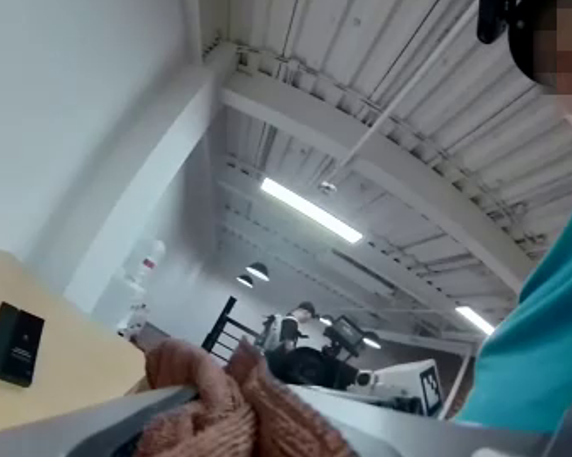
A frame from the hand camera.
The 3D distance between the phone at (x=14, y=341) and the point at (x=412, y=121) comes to 8.0 ft.
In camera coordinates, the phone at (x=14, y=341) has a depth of 1.0 ft.
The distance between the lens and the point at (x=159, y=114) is 5.1 ft.
